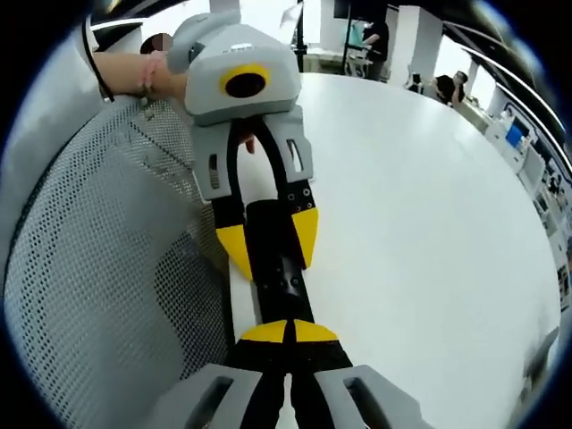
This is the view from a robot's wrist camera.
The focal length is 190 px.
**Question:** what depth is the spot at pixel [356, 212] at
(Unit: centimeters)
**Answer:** 19.7cm

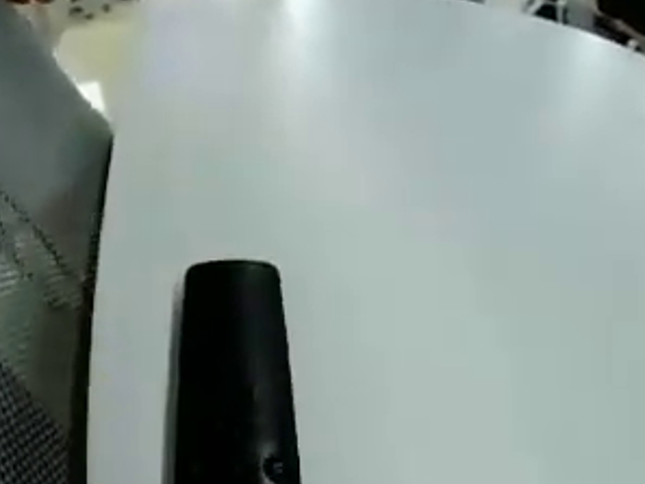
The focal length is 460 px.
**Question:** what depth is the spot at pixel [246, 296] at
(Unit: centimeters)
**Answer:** 14.6cm

